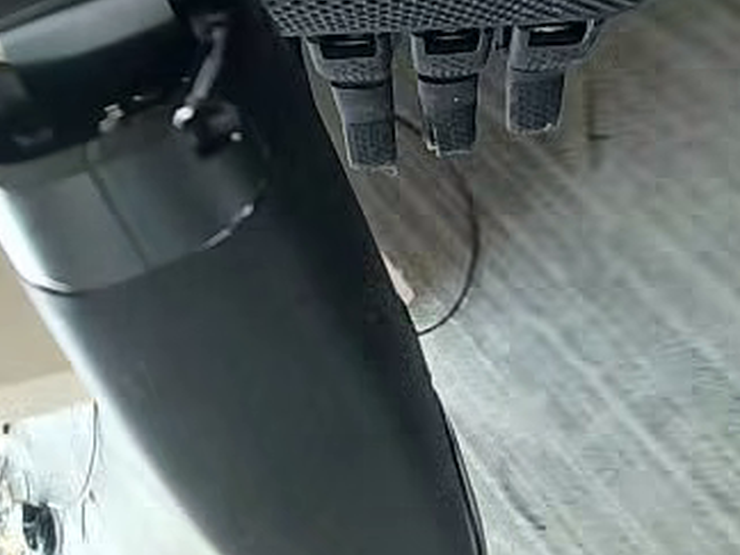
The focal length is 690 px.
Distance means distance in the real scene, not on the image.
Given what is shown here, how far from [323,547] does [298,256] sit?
0.047 meters

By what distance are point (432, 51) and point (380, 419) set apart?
80mm

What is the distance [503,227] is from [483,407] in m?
0.232

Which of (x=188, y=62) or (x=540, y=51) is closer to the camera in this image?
(x=188, y=62)

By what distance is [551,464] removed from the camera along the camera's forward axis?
2.675 ft

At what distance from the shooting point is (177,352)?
0.261 ft

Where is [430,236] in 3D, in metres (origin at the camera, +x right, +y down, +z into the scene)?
(0.077, -0.055, 0.892)

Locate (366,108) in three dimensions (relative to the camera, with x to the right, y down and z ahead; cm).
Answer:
(-0.1, -3.8, 15.2)

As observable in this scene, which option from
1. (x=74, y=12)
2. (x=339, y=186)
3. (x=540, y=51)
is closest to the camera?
(x=74, y=12)

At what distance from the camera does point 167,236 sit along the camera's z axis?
0.071 meters

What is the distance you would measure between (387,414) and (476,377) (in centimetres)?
79.6

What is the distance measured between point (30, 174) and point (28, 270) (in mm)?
13

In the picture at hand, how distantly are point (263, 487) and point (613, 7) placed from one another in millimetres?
75

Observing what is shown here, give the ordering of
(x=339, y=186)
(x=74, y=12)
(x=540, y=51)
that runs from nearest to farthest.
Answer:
(x=74, y=12)
(x=339, y=186)
(x=540, y=51)

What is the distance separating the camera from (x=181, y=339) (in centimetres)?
7.9

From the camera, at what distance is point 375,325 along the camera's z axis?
0.298 feet

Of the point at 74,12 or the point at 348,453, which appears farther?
the point at 348,453

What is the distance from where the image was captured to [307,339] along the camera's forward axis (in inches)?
3.29

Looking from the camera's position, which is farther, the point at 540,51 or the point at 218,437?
the point at 540,51

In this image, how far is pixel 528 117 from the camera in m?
0.157

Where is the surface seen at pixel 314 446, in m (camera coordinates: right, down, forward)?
(-0.007, 0.022, 0.092)

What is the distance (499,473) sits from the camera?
0.878 metres

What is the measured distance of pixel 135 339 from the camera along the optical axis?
0.077m
